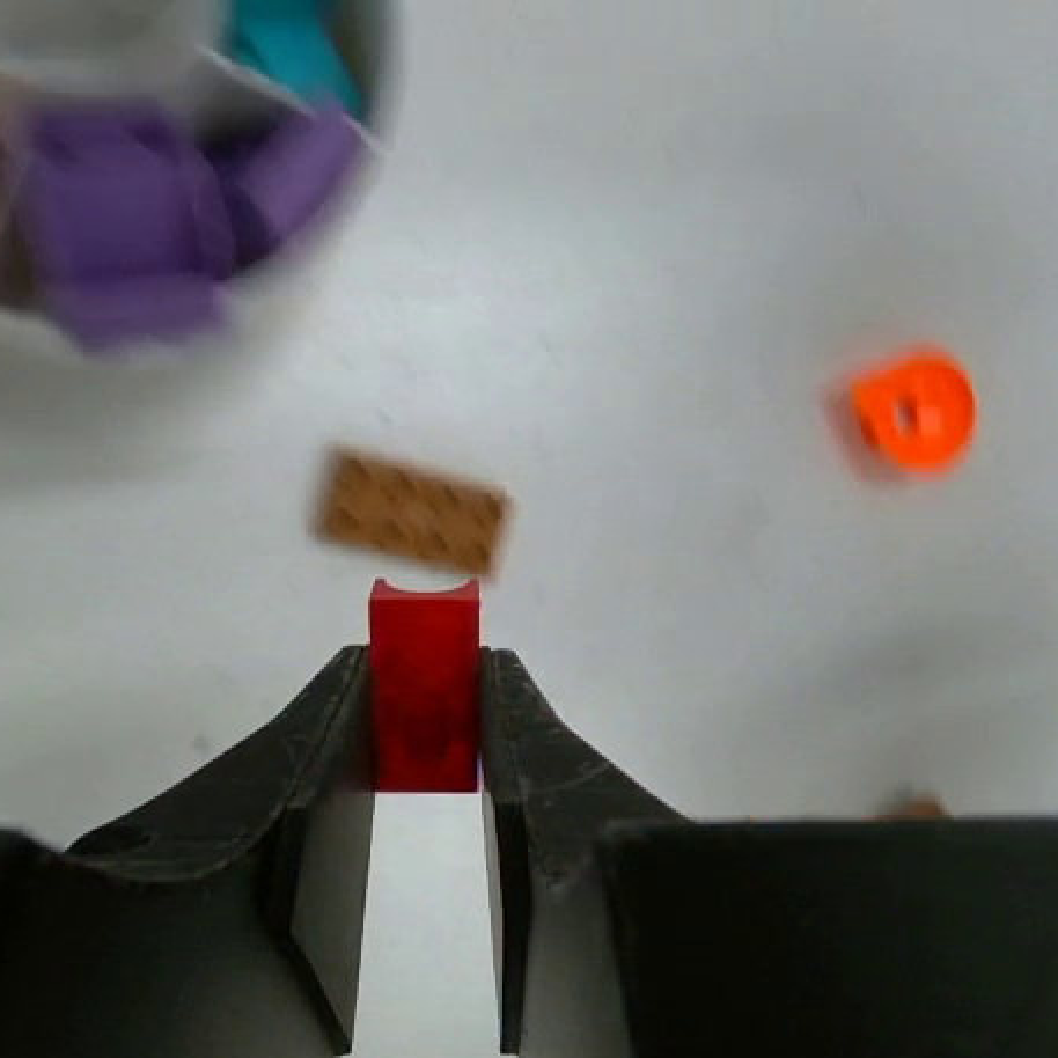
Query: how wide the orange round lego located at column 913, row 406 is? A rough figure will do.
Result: approximately 5 centimeters
